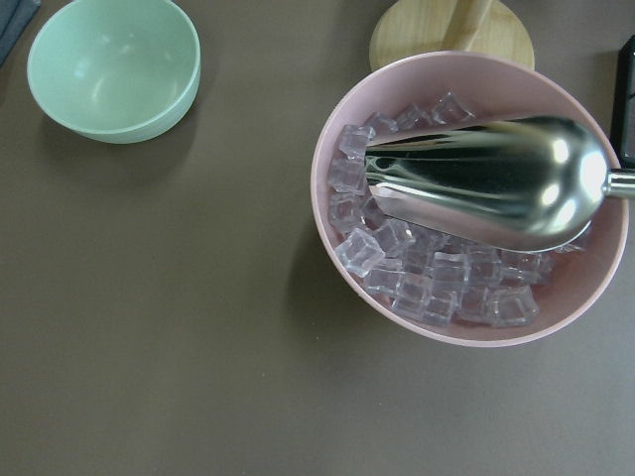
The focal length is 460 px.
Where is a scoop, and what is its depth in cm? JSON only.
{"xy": [521, 183], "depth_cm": 28.7}
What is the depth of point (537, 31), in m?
0.435
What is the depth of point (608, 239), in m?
0.293
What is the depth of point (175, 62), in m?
0.404
